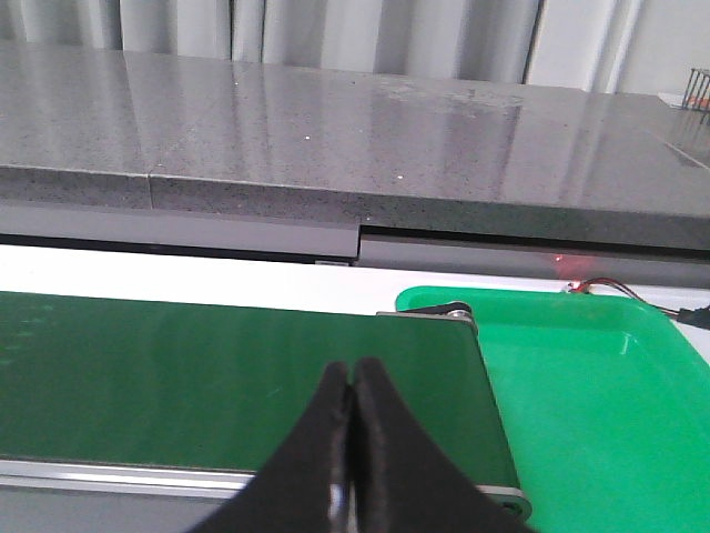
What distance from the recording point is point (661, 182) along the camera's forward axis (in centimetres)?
66.9

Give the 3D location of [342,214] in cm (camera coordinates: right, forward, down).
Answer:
(-1.0, 58.6, -4.2)

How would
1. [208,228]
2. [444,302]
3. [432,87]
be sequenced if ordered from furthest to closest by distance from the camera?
[432,87] → [208,228] → [444,302]

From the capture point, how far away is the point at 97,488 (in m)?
0.296

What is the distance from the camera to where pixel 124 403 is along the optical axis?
32.8 cm

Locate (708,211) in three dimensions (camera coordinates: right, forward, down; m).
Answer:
(0.387, 0.597, -0.046)

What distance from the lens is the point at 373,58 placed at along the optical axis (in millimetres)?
1077

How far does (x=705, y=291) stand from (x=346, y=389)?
669 mm

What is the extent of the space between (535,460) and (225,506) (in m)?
0.384

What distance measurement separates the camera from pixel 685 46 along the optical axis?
1.080m

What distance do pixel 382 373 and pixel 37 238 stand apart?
624mm

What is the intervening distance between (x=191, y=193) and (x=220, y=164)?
52 mm

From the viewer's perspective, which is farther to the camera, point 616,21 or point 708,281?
point 616,21

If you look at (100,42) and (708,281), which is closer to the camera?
(708,281)

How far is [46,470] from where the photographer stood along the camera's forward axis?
291 millimetres

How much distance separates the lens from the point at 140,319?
39.7 centimetres

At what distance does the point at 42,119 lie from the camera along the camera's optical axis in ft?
2.251

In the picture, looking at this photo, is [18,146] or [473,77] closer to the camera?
[18,146]

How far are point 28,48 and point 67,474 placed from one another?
100.0 cm

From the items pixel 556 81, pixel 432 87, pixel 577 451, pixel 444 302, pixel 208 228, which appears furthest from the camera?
pixel 556 81

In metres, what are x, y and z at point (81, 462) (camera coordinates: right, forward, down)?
(-0.143, 0.293, 0.111)

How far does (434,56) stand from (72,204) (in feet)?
2.521

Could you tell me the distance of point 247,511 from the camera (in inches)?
2.50
